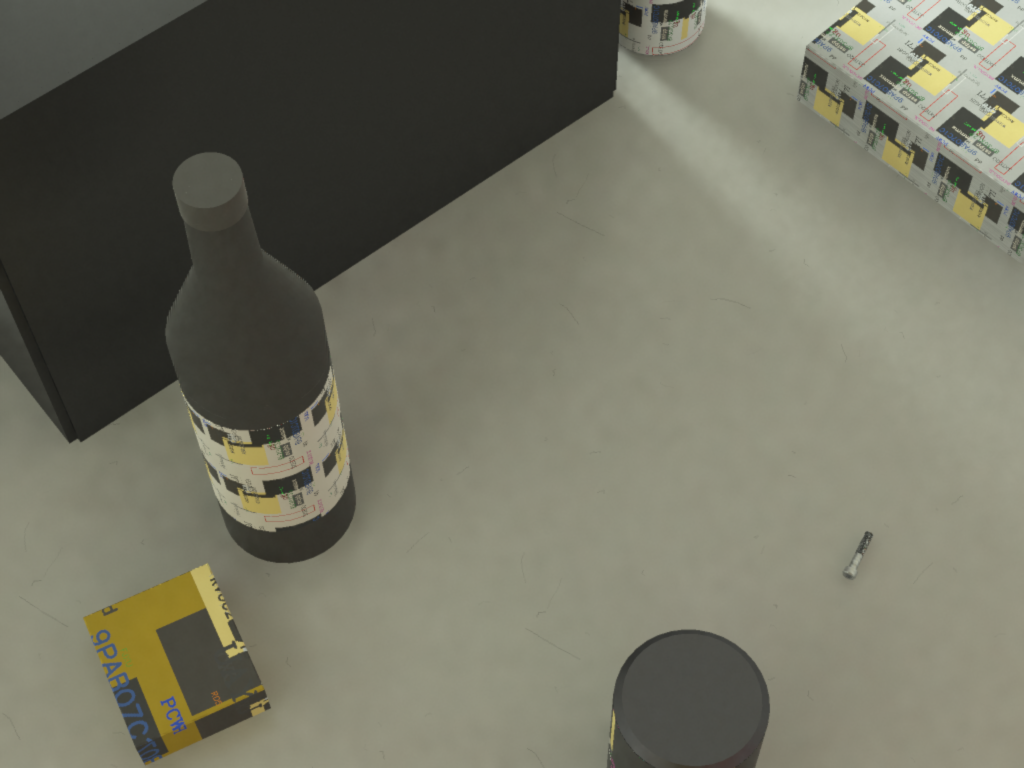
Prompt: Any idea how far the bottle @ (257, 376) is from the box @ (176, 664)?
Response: Roughly 191 millimeters in a straight line.

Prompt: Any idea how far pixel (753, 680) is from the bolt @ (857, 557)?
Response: Roughly 171 millimeters in a straight line.

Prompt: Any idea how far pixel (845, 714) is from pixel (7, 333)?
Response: Roughly 498 millimeters in a straight line.

